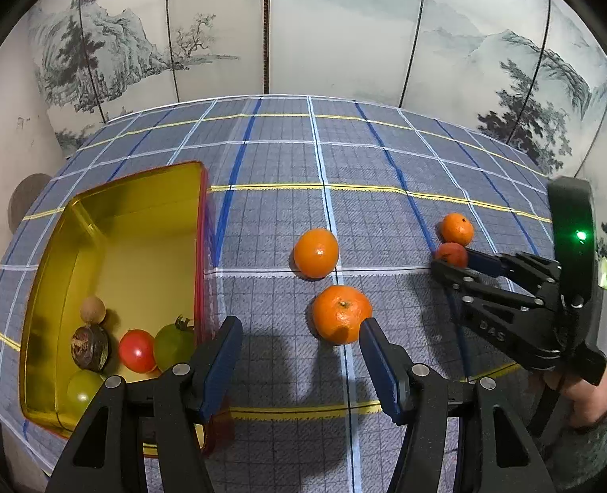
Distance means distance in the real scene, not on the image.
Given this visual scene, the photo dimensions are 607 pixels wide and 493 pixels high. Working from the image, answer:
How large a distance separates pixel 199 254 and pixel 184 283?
0.058 metres

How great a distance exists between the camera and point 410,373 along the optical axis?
2.77 inches

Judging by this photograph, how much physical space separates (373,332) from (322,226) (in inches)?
5.64

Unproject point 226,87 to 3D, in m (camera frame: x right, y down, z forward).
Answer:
(-0.298, -0.628, 0.779)

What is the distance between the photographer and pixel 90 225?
207 millimetres

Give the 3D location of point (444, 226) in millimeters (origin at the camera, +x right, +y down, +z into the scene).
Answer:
(147, -22, 225)

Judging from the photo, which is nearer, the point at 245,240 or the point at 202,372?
the point at 202,372

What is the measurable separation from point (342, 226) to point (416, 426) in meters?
0.198

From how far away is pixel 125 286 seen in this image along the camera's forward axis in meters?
0.176

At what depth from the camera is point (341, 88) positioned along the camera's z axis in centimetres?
73.7

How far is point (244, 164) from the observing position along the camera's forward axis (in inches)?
11.41

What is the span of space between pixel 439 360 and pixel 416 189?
210 mm

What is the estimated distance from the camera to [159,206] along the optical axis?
0.771ft

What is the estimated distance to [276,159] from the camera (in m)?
0.300

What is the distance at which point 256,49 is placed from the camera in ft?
2.052

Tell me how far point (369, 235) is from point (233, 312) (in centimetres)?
14.2

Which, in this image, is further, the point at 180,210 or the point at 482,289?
the point at 180,210

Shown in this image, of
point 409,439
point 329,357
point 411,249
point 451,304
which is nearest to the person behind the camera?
point 409,439

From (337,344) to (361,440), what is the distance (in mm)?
73

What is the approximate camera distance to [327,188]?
0.877 ft

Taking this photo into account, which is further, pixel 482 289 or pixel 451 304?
pixel 451 304

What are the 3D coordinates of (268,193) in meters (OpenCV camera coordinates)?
(-0.037, -0.058, 0.257)

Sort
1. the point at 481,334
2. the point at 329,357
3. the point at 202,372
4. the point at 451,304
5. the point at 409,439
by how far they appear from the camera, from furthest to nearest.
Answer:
the point at 451,304, the point at 329,357, the point at 481,334, the point at 202,372, the point at 409,439
